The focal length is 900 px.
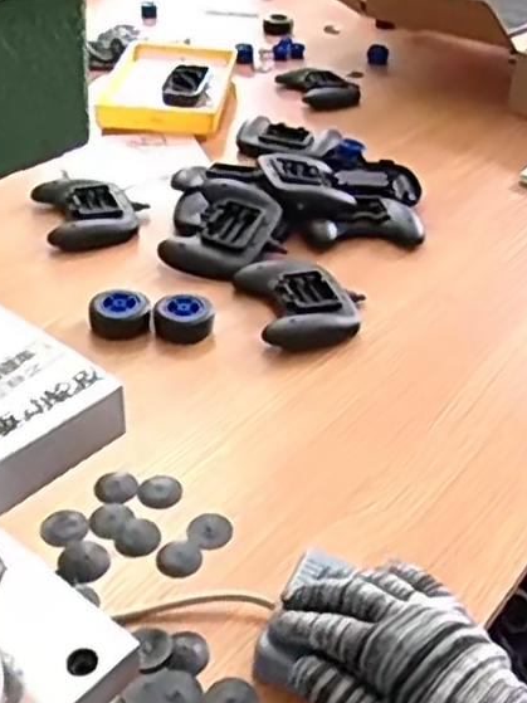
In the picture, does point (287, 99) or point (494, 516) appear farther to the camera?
point (287, 99)

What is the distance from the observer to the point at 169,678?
0.522m

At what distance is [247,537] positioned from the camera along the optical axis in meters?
0.623

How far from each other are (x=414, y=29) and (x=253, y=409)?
1.135 meters

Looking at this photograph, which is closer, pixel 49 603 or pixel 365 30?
pixel 49 603

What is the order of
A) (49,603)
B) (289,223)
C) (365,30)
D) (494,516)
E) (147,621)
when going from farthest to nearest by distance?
1. (365,30)
2. (289,223)
3. (494,516)
4. (147,621)
5. (49,603)

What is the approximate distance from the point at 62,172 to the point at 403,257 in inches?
16.36

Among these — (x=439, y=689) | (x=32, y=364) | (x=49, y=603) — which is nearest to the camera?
(x=32, y=364)

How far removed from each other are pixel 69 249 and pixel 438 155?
1.994 ft

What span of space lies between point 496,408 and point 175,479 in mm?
288

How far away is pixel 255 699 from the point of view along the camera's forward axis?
1.688ft

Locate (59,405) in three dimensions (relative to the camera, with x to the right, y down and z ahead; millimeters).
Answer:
(-59, 16, 266)

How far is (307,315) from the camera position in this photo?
81.6cm

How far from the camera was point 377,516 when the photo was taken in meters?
0.654

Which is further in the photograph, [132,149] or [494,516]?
[132,149]

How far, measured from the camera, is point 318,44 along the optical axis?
1740 mm

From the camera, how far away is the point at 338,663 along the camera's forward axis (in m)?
0.476

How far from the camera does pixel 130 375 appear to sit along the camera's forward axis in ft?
2.499

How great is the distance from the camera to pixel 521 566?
61.6 centimetres

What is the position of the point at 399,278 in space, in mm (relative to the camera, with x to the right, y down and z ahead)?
(144, -77, 940)

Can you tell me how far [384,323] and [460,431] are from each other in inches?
6.30

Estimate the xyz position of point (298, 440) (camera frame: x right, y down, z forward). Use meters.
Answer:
(0.028, 0.070, 0.716)

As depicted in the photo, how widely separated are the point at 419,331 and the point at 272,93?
647mm
